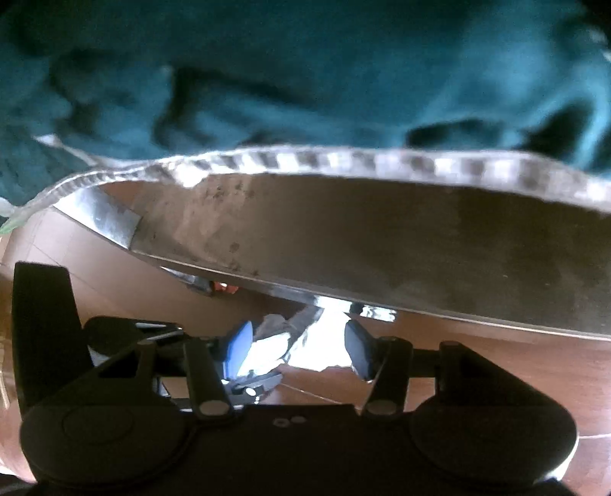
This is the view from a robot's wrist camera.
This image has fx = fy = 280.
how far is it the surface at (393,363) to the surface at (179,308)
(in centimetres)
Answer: My estimate is 30.0 centimetres.
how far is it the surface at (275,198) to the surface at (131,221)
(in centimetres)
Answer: My estimate is 11.5 centimetres.
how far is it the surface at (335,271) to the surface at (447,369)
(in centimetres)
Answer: My estimate is 8.4 centimetres.
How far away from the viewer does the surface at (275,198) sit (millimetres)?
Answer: It's about 176 millimetres away.
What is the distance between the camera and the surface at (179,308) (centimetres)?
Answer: Around 32.0 centimetres.
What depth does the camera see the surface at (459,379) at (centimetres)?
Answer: Estimated at 6.3 centimetres.
